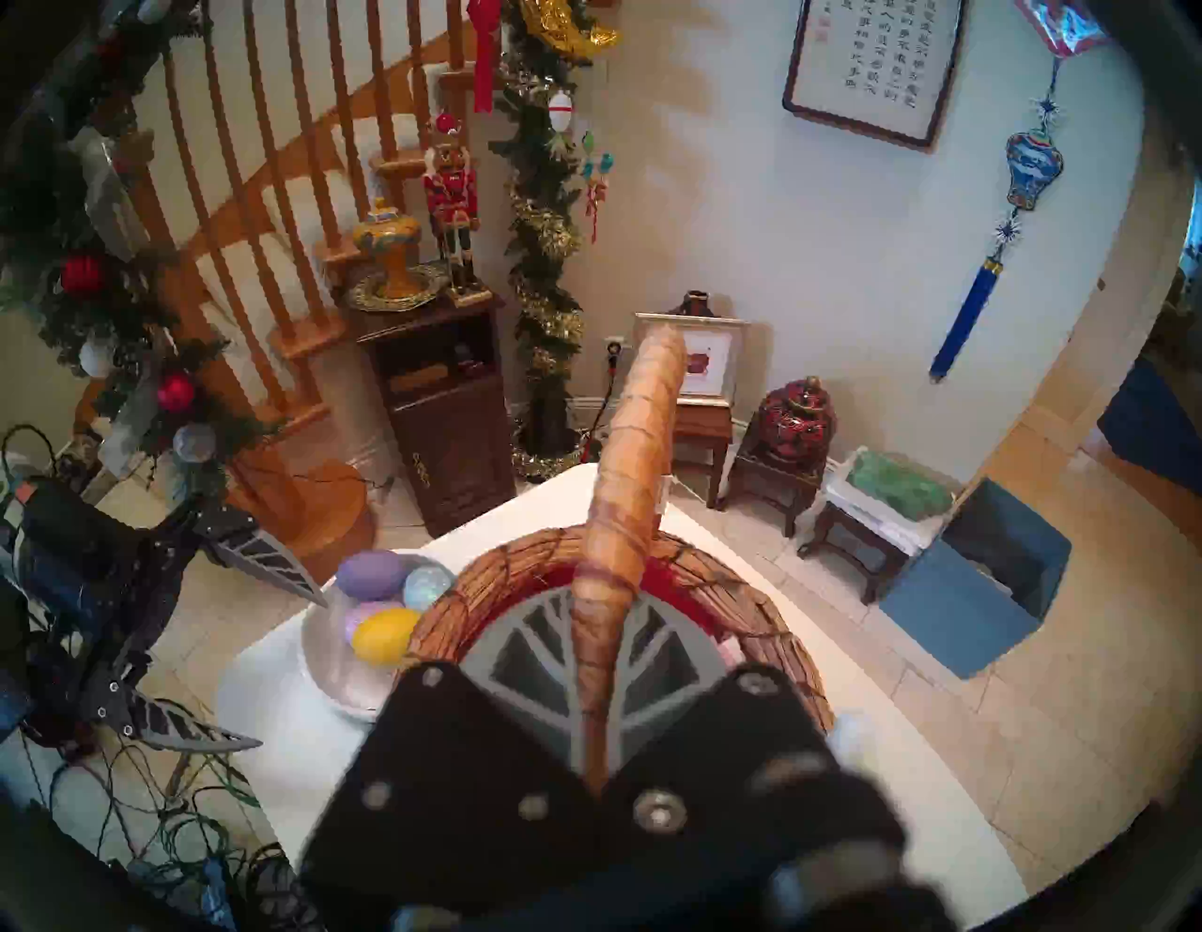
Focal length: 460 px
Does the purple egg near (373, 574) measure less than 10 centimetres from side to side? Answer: Yes
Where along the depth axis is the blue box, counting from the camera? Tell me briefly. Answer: The camera is 105.6 centimetres from the blue box.
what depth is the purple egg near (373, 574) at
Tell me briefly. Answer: Approximately 34.6 centimetres.
